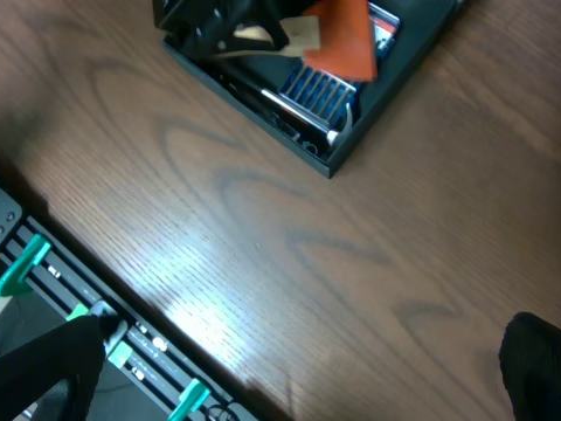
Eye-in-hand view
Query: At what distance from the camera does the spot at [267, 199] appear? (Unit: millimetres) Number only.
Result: 411
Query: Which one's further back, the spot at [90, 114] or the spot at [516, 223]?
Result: spot at [90, 114]
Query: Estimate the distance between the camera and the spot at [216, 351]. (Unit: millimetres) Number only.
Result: 410
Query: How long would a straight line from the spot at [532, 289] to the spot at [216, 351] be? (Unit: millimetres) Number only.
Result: 330
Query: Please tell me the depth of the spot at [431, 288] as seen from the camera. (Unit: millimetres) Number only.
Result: 386
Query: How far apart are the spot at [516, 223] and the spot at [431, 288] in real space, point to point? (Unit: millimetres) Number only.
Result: 106
